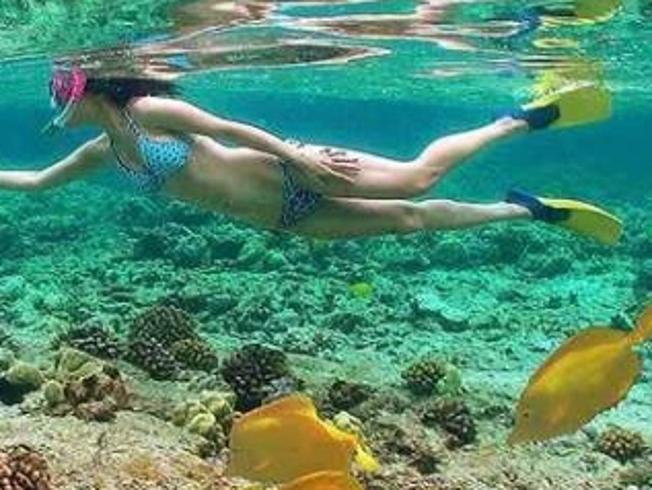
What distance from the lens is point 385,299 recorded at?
18.4m

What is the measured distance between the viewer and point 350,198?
9.43 meters

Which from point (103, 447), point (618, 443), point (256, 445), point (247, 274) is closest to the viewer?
point (256, 445)

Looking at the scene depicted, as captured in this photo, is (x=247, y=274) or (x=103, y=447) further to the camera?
(x=247, y=274)

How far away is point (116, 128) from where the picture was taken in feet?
30.9

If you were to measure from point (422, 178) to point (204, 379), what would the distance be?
3125mm

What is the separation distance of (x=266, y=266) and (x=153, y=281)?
2589 millimetres

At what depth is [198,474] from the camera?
25.9ft

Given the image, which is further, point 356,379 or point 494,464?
point 356,379

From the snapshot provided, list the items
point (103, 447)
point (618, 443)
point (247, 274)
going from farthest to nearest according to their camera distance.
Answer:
1. point (247, 274)
2. point (618, 443)
3. point (103, 447)

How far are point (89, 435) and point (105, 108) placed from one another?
296 centimetres

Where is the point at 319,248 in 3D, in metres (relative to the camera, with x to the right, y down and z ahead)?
(-0.16, 0.08, 22.98)

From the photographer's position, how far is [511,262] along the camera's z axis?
23.3 metres

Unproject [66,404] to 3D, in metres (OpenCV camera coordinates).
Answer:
(-2.37, 1.46, 9.31)

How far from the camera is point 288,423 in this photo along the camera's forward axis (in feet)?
16.9

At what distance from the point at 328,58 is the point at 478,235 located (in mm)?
6471

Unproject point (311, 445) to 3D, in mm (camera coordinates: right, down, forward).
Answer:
(-77, 997, 5177)

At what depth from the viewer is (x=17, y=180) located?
32.1ft

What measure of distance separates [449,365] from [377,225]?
2514 mm

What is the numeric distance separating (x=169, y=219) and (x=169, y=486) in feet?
63.2

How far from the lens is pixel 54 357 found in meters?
10.9

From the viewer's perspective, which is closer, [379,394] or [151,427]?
[151,427]

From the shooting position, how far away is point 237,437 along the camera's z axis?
17.1ft
